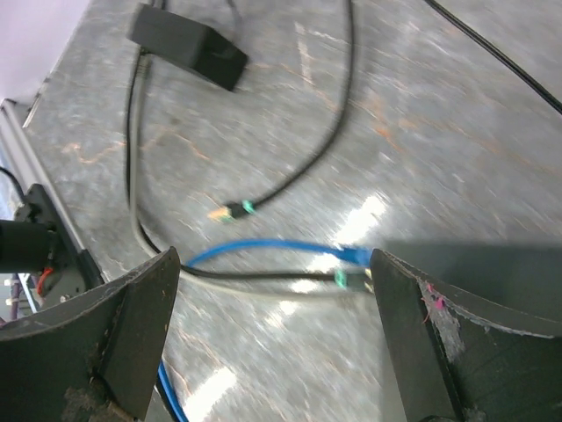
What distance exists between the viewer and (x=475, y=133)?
0.736ft

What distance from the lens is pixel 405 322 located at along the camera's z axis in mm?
110

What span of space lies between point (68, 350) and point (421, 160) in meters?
0.230

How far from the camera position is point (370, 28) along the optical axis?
27.1 centimetres

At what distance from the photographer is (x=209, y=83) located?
34.8 cm

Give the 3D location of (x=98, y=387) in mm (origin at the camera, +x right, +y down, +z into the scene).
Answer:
(-44, 43, 83)

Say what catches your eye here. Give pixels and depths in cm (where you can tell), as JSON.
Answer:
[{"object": "small black adapter box", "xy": [189, 48], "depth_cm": 28.4}, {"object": "blue cable", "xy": [264, 243]}, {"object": "plug", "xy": [355, 254], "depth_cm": 23.5}]

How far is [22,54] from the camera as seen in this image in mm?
545

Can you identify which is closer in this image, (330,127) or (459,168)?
(459,168)

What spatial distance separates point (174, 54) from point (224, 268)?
191 mm

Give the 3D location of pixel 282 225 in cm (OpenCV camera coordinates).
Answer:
(0.2, 1.1, 28.5)

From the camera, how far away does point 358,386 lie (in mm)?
238

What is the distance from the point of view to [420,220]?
0.234 metres

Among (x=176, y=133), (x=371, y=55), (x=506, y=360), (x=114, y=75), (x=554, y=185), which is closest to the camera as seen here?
(x=506, y=360)

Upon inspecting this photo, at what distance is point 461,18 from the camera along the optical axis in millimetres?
238

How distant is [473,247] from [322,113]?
153mm

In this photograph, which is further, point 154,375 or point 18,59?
point 18,59

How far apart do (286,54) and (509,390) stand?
0.989ft
